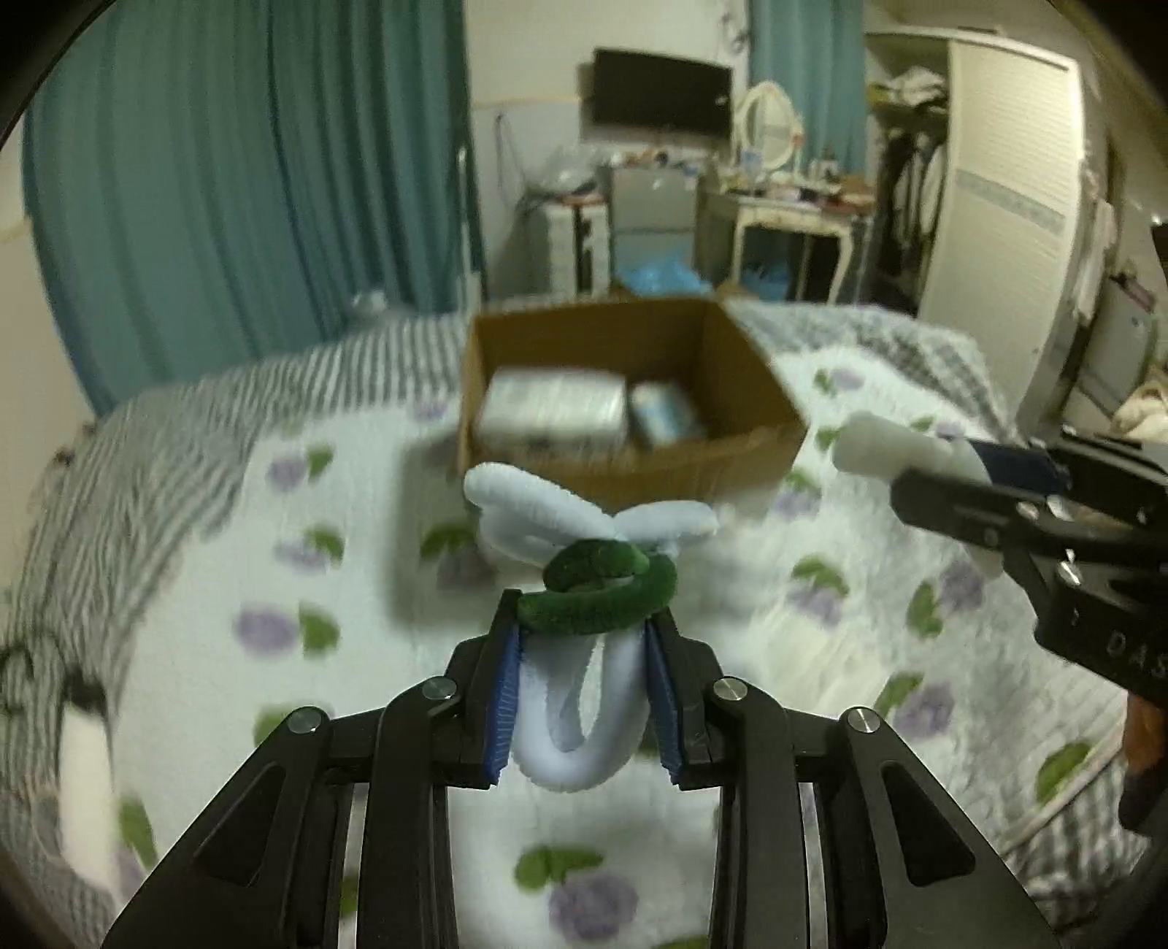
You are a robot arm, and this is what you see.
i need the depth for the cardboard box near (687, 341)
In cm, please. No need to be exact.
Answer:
40 centimeters.
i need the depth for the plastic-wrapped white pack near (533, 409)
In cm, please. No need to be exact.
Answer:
25 centimeters.
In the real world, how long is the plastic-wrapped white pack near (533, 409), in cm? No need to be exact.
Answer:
8 centimeters.
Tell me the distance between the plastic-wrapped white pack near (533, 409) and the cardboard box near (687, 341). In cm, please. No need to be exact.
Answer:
22 centimeters.
